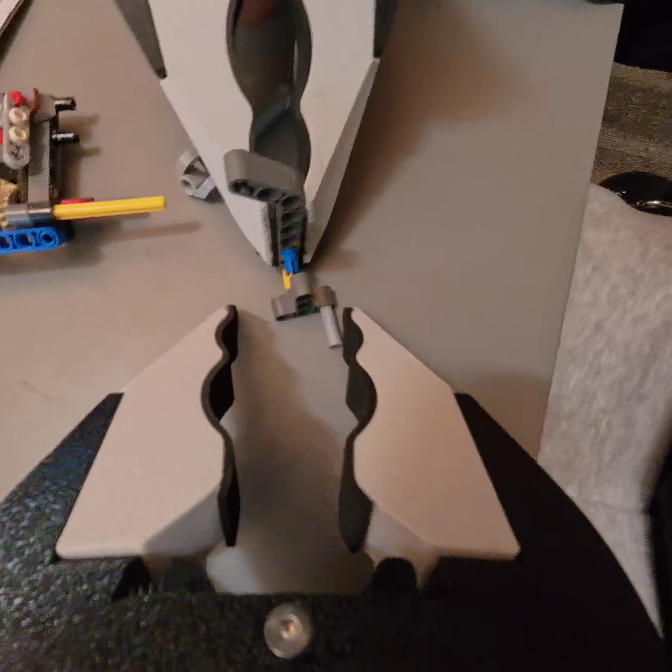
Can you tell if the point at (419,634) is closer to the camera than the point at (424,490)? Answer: Yes.
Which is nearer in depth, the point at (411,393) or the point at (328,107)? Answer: Looks like the point at (411,393).
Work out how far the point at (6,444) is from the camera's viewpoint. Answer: The camera is 13.3cm from the point at (6,444).
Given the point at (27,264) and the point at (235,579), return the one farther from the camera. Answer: Probably the point at (27,264).
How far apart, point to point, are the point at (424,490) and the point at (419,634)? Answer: My estimate is 2.6cm.
